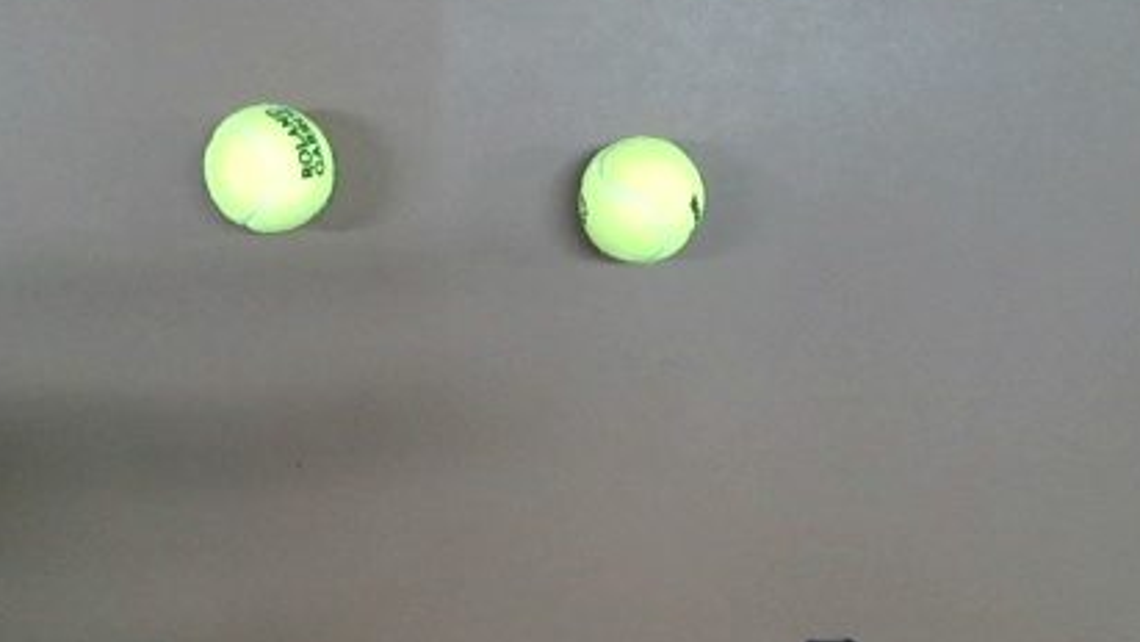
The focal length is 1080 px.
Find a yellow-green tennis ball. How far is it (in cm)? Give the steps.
Pixel: (643, 197)
Edge pixels: (579, 199), (704, 199)
Apparent size = 704 − 579 = 125 px
Actual size ≈ 6.6 cm
Distance from the camera = focal length × actual size ÷ apparent size = 1080 × 6.6 ÷ 125 = 57.0 cm
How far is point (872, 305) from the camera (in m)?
0.63
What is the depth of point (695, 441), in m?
0.64
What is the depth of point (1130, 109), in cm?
61.5
